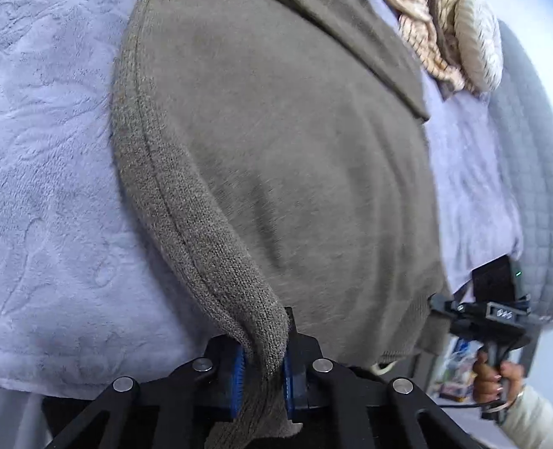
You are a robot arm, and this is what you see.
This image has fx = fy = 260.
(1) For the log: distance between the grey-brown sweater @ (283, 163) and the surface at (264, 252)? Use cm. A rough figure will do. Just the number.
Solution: 5
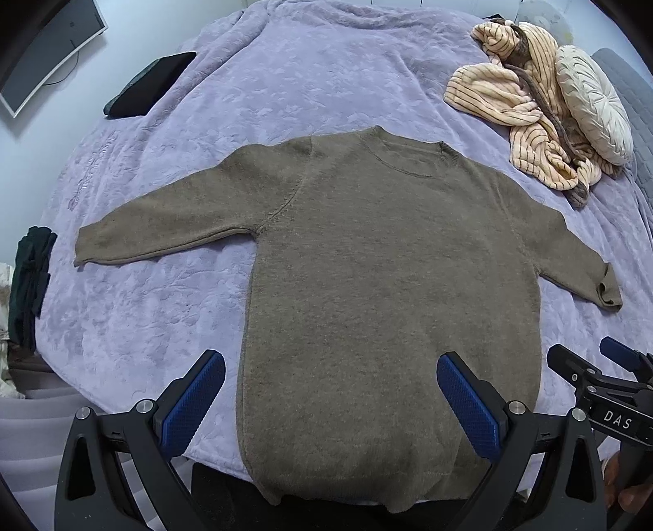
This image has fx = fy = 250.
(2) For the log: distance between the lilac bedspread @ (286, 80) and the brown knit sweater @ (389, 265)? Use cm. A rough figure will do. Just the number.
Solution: 47
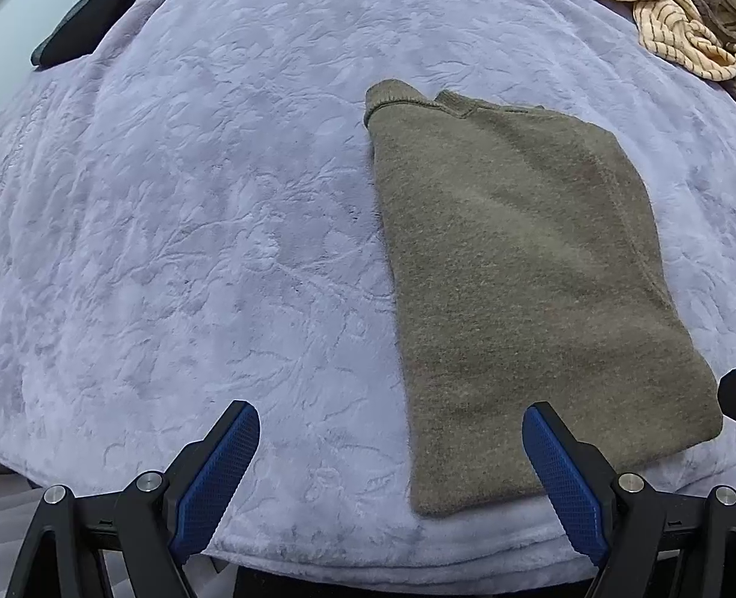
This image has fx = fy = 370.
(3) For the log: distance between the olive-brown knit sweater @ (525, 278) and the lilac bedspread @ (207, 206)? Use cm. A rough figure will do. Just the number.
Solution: 25
